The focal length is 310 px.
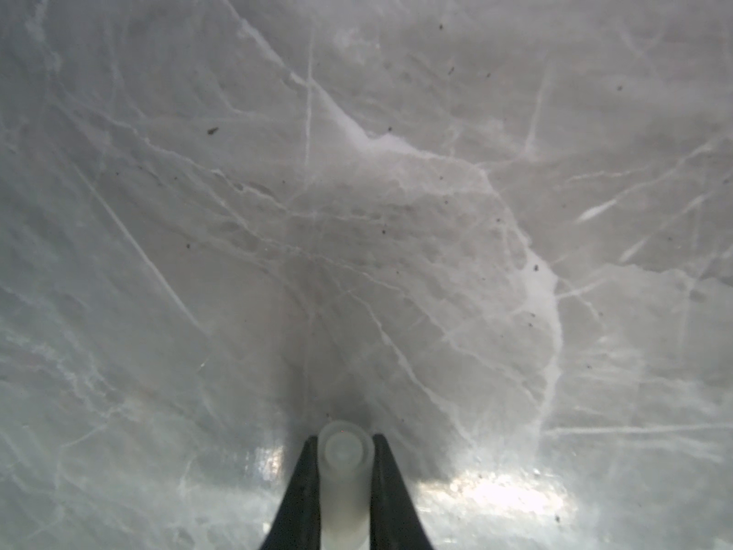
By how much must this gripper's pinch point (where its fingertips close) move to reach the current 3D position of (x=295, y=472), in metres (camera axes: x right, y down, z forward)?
(-0.011, -0.006, -0.018)

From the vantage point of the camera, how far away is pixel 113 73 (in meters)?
0.094

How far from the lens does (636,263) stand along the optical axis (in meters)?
0.096

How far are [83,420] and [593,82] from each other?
19.1 centimetres

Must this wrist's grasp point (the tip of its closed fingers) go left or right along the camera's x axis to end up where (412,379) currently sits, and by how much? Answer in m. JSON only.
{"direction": "right", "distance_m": 0.021}

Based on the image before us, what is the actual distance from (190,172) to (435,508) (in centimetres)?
12.8

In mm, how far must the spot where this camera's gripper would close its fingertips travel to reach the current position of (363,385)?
20

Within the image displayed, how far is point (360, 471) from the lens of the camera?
7.6cm

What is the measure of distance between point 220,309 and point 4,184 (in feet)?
0.274

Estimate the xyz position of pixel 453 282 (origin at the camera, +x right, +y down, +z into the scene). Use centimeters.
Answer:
(2.6, 0.2, 9.7)

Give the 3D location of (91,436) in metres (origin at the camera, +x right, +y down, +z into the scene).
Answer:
(-0.095, 0.052, 0.099)

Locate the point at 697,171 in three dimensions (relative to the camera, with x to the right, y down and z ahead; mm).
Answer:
(95, -28, 95)

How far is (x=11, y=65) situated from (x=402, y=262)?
0.463 feet

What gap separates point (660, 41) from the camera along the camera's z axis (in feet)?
0.307

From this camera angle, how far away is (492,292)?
0.317 feet

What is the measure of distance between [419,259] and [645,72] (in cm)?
8.1

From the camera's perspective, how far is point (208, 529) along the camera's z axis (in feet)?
0.330

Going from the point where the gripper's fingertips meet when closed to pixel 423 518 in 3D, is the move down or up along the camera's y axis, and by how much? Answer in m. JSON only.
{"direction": "down", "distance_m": 0.022}

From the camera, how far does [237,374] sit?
9.8cm

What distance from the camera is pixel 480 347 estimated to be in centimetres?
9.7

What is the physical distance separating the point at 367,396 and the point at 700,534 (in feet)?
0.355

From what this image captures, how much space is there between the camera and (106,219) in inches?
3.79
